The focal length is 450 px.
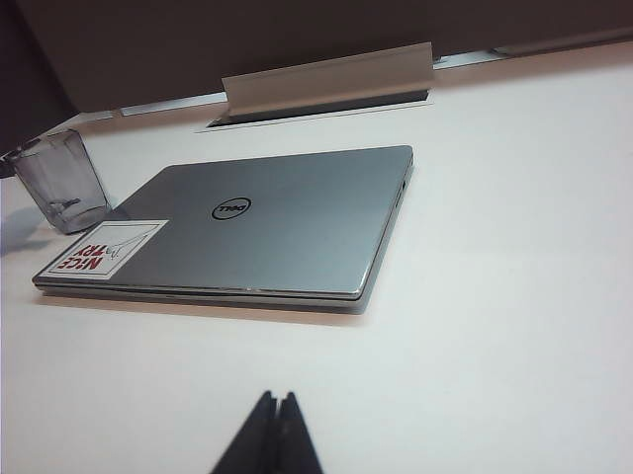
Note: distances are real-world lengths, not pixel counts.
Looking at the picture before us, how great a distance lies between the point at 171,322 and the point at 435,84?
518mm

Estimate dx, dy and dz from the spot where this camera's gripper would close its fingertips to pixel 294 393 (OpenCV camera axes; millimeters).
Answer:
(-7, 56, 168)

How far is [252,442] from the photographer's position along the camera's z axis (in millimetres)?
81

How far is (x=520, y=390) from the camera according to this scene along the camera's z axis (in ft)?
0.764

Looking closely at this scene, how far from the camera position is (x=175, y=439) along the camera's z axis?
0.845 ft

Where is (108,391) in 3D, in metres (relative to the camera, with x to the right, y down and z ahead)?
(-0.143, 0.104, 0.302)

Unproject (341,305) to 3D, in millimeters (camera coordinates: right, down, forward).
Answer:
(13, 47, 304)

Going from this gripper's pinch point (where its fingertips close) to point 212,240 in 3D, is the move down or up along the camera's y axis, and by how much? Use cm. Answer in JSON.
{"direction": "up", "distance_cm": 3.3}

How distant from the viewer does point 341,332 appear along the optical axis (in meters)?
0.296

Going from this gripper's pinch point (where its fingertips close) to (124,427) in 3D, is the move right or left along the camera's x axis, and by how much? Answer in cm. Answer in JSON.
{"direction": "left", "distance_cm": 11.1}

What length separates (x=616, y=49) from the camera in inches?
23.92

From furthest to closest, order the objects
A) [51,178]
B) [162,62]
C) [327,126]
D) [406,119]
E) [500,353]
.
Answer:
1. [162,62]
2. [327,126]
3. [406,119]
4. [51,178]
5. [500,353]

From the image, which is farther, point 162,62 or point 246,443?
point 162,62

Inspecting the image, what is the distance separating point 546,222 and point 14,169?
0.519 m

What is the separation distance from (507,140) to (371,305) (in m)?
0.264

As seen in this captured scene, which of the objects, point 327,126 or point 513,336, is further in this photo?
point 327,126

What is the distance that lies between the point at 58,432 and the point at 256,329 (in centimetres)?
13.7

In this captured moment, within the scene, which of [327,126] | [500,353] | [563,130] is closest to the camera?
[500,353]

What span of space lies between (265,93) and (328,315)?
57.8 centimetres

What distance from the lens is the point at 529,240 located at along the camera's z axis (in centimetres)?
32.8

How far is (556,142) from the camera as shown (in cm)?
43.7

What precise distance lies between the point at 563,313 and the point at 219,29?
2.391 feet

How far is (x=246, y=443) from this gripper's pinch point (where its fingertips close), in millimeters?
15

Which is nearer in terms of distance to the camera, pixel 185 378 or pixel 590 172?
pixel 185 378

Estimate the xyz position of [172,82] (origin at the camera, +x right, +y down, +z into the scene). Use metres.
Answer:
(-0.292, -0.299, 0.882)

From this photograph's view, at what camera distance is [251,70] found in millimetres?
813

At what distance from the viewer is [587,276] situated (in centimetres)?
28.6
